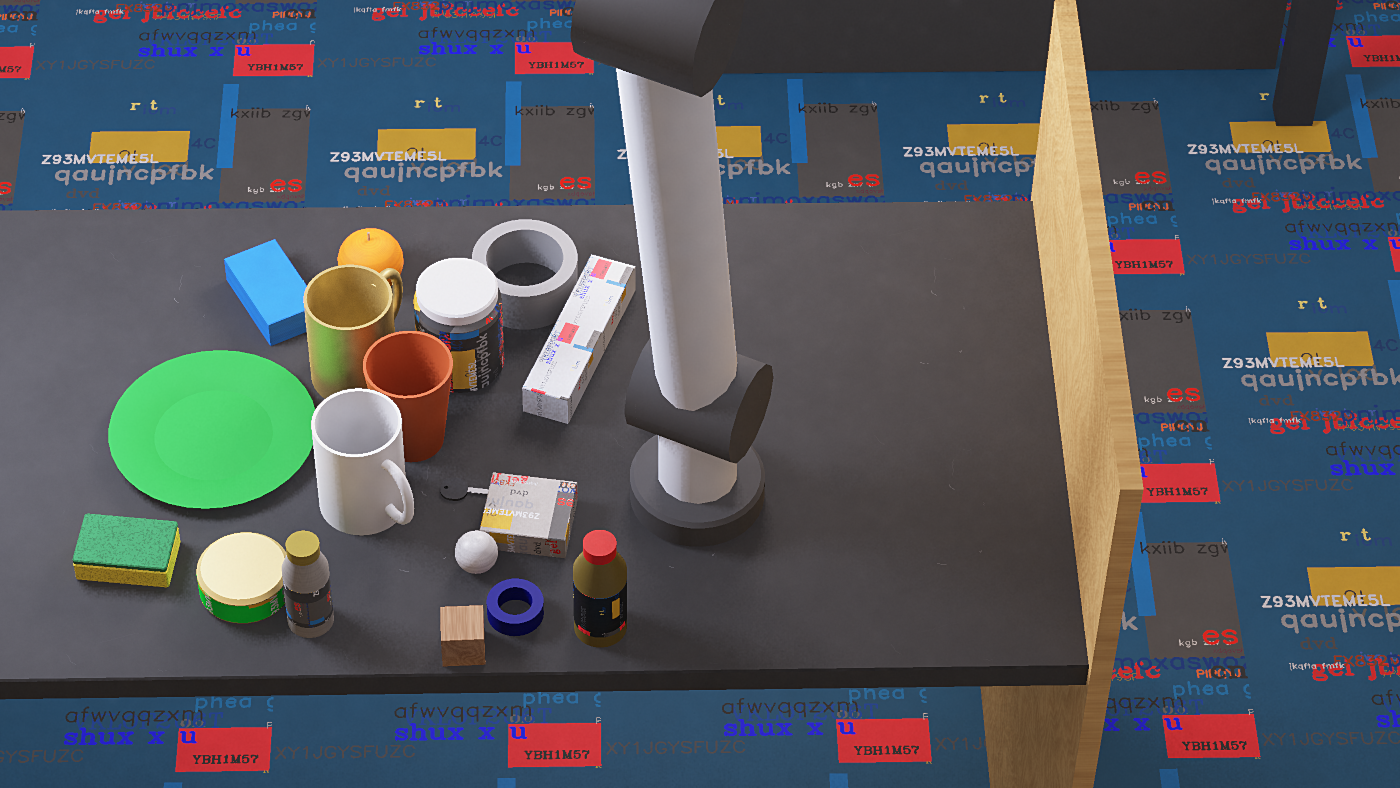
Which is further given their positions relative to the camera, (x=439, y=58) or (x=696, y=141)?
(x=439, y=58)

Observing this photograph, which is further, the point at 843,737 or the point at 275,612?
the point at 843,737

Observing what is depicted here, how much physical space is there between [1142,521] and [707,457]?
120.7 centimetres

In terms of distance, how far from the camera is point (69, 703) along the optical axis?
4.185 meters

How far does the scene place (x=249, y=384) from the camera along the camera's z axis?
3.478 metres

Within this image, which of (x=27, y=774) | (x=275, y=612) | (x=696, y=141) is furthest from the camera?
(x=27, y=774)

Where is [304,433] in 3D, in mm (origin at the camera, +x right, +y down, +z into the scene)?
(-376, 38, 3432)

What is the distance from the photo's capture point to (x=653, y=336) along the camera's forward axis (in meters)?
3.184

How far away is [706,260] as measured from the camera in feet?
10.031

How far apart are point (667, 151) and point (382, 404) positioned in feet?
1.784

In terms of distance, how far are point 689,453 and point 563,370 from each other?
0.213m

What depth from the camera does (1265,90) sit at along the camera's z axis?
4880 millimetres

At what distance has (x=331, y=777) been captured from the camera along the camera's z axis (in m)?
4.122

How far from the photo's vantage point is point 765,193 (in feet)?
15.551

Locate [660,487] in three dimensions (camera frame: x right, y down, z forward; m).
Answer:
(-0.037, 0.087, 3.367)

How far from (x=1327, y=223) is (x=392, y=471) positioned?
1825 mm

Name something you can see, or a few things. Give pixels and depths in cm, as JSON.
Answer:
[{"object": "bottle", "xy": [600, 591], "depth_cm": 322.4}]

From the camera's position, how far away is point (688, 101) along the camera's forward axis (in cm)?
286.6
